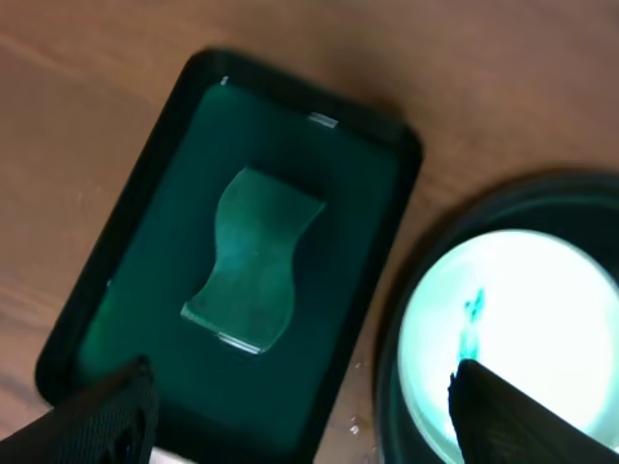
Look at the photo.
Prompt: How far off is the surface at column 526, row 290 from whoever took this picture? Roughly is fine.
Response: 337 millimetres

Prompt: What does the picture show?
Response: A wavy-sided green object lies in a dark green tray on a brown wooden surface, beside a round white item in a dark round container, with dark gripper fingers at the bottom edge.

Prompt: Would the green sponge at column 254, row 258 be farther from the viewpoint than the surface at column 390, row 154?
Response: no

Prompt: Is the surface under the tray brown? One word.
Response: Yes

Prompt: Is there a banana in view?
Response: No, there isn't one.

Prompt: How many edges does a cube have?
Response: Twelve edges

